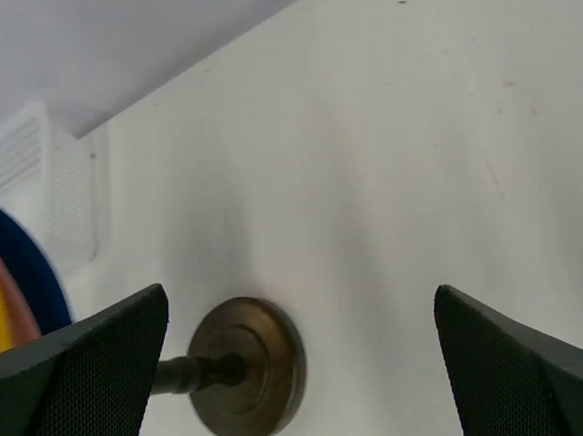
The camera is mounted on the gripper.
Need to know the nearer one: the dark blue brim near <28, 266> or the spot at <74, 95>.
dark blue brim near <28, 266>
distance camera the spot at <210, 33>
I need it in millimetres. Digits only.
624
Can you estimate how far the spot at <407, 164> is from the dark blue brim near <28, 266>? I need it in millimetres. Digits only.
338
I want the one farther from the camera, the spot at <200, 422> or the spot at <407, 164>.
spot at <200, 422>
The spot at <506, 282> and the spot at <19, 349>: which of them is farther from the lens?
spot at <506, 282>
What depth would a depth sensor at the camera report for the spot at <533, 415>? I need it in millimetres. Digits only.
83
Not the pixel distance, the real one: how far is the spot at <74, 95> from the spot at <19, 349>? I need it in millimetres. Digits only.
691
